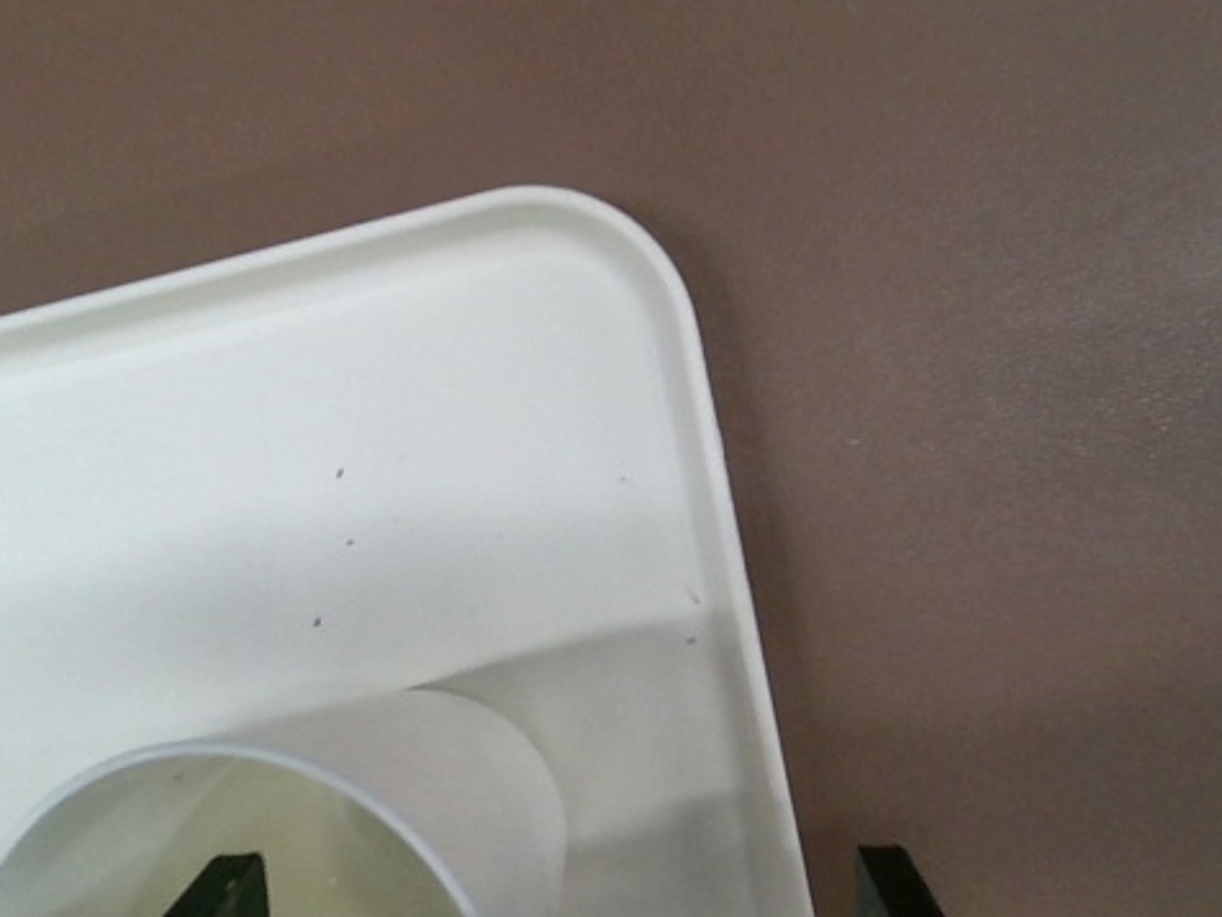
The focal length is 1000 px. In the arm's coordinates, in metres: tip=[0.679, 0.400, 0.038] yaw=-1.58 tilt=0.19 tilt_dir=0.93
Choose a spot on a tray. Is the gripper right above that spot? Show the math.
Tray: pixel (401, 450)
Where the gripper would land: (562, 866)
Gap right in the image ≈ -0.040 m
Gap up in the image ≈ 0.071 m
Image right, in the arm's axes = (cos(yaw), sin(yaw)) = (cos(-1.58), sin(-1.58)) = (-0.009, -1.000)
Image up, in the arm's axes = (-sin(yaw), cos(yaw)) = (1.000, -0.009)
Move = gap right × image right + gap up × image up = -0.040 × (-0.009, -1.000) + 0.071 × (1.000, -0.009) = (0.071, 0.039) m
Target = tip + move = (0.679, 0.400) + (0.071, 0.039) = (0.750, 0.439) m
Length of the move = √(0.071² + 0.039²) = 0.081 m
Lined up (within 0.02 m)? 0.081 ≥ 0.02, so no
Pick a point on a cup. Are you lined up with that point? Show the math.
Cup: pixel (401, 815)
Where the gripper would land: (562, 866)
Gap right in the image ≈ -0.013 m
Gap up in the image ≈ 0.019 m
Image right, in the arm's axes = (cos(yaw), sin(yaw)) = (cos(-1.58), sin(-1.58)) = (-0.009, -1.000)
Image up, in the arm's axes = (-sin(yaw), cos(yaw)) = (1.000, -0.009)
Move = gap right × image right + gap up × image up = -0.013 × (-0.009, -1.000) + 0.019 × (1.000, -0.009) = (0.019, 0.013) m
Target = tip + move = (0.679, 0.400) + (0.019, 0.013) = (0.698, 0.413) m
Length of the move = √(0.019² + 0.013²) = 0.023 m
Lined up (within 0.02 m)? 0.023 ≥ 0.02, so no
